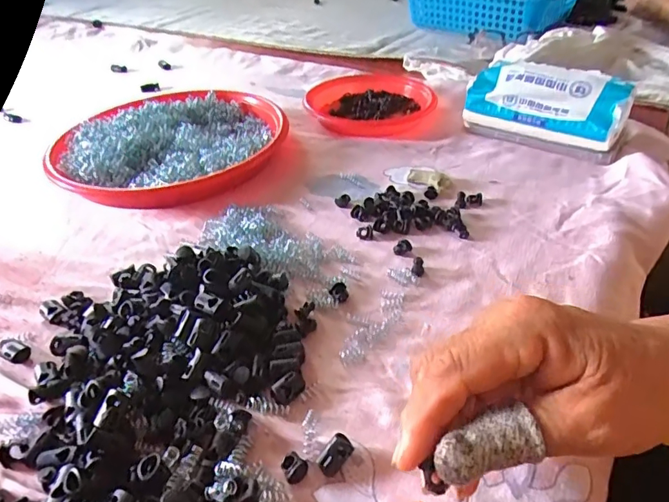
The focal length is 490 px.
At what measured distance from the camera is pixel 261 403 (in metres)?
0.279

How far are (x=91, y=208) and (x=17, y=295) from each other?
122 millimetres

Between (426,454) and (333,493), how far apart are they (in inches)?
3.01

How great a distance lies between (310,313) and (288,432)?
0.096 meters

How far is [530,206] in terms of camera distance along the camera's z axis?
1.460 feet

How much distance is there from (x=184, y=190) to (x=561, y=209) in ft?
1.142

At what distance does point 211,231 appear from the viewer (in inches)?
16.73

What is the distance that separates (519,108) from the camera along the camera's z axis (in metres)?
0.552

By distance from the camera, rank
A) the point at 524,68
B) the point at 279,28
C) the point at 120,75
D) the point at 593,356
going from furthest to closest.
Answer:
the point at 279,28, the point at 120,75, the point at 524,68, the point at 593,356

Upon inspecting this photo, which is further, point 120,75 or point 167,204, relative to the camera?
point 120,75

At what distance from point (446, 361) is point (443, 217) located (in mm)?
249

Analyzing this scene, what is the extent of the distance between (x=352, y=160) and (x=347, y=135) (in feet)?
0.233

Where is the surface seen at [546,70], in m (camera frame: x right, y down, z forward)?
(0.239, -0.203, 0.547)

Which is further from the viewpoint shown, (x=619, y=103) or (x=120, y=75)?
(x=120, y=75)

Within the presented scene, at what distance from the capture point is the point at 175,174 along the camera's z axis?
48.0cm

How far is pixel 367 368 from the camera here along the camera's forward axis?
1.008 ft

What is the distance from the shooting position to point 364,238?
0.418 m

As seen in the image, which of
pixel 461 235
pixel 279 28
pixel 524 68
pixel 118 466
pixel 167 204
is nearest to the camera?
pixel 118 466

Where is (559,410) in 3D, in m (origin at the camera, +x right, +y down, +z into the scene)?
(0.087, 0.062, 0.189)

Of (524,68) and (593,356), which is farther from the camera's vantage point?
(524,68)

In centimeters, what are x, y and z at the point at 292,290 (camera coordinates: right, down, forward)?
(-3.1, 3.0, 36.5)

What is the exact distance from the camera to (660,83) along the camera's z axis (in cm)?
69.2

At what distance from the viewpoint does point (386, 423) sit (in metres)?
0.275
